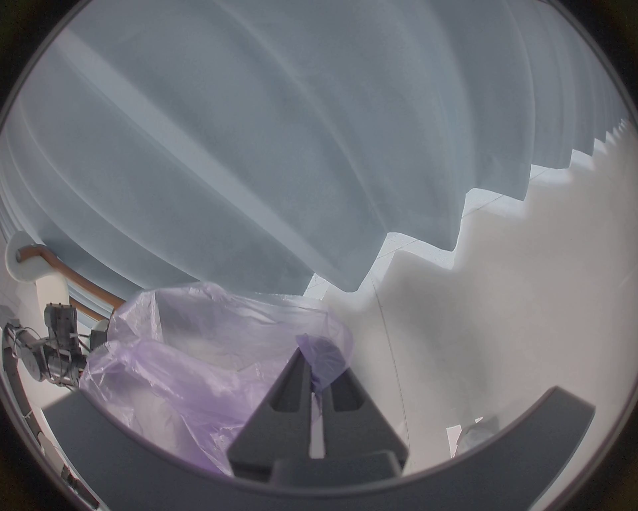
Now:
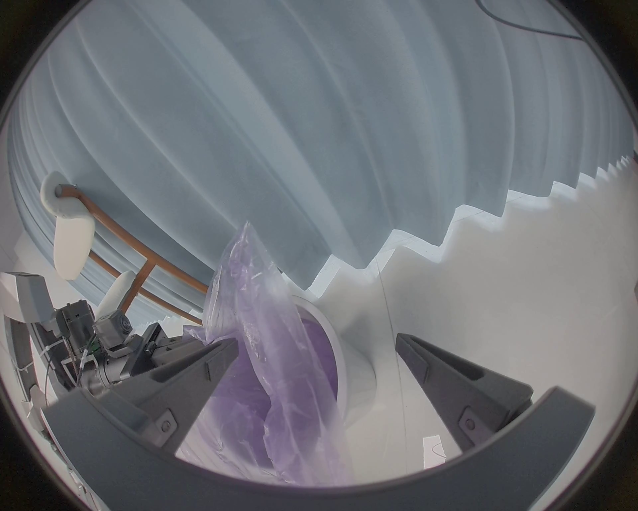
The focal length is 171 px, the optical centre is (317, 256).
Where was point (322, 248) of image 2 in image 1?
[301, 267]
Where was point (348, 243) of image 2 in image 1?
[327, 264]
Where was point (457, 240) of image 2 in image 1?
[473, 238]
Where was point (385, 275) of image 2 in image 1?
[383, 295]
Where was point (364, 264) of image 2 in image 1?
[355, 284]
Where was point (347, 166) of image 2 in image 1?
[299, 159]
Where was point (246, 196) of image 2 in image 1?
[183, 225]
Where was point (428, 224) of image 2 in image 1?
[436, 224]
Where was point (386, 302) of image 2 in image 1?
[387, 333]
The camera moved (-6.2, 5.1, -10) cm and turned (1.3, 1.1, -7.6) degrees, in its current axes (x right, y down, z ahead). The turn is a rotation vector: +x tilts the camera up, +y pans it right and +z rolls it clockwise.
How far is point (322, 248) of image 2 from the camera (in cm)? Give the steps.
Same point in image 1: (301, 267)
Lens distortion: small
With the camera's turn undone = (301, 267) rotated by (-1.3, -1.1, 7.6) degrees = (296, 268)
Shift in x = 296 − 322 = -26 px
Pixels from centre = 296 − 317 = -21 px
Depth = (focal length × move right − pixels from centre × move ahead) / shift = (171 × (-6.2) − (-21) × (-10)) / (-26) = (-1060.2 − 210) / (-26) = -1270.2 / (-26) = 48.9 cm
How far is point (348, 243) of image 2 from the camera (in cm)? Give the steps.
Same point in image 1: (327, 264)
Lens distortion: small
With the camera's turn undone = (327, 264) rotated by (-1.3, -1.1, 7.6) degrees = (322, 269)
Shift in x = 322 − 348 = -26 px
Pixels from centre = 322 − 317 = 5 px
Depth = (focal length × move right − pixels from centre × move ahead) / shift = (171 × (-6.2) − 5 × (-10)) / (-26) = (-1060.2 − (-50)) / (-26) = -1010.2 / (-26) = 38.9 cm
